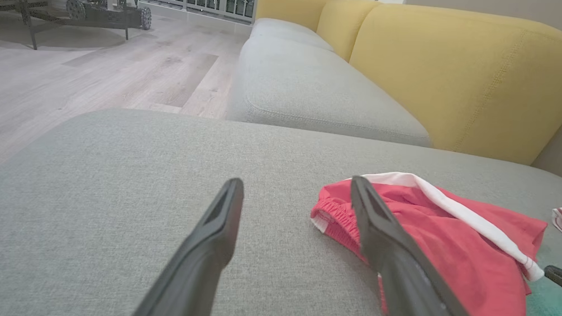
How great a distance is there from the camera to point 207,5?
3.073 meters

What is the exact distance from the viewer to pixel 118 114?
0.409 m

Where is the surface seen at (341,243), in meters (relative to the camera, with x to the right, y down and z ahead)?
(0.057, 0.081, 0.261)

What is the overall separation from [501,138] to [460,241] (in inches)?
24.01

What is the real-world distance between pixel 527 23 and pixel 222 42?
7.745 ft

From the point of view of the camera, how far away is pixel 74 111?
3.402ft

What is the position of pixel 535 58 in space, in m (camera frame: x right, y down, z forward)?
(0.582, -0.226, 0.565)

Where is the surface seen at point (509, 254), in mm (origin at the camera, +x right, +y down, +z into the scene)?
(211, 90, 241)

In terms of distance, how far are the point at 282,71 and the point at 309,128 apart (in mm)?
276

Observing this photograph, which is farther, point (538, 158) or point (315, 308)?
point (538, 158)

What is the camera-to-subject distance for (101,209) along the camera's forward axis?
0.251 m

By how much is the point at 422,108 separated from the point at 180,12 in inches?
120.20

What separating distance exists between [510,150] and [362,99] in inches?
16.45

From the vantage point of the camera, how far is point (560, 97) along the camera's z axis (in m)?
0.605

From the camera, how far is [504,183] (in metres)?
0.448

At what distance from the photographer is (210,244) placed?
0.074 meters

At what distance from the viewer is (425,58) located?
83.3cm

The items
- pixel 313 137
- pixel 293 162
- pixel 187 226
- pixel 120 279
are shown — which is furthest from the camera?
pixel 313 137

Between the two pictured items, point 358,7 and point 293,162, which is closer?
point 293,162

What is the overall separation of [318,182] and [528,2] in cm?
103.7

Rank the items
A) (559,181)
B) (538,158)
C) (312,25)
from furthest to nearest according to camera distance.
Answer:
(312,25), (538,158), (559,181)

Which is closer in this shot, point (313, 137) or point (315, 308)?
point (315, 308)

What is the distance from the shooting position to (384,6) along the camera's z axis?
48.81 inches
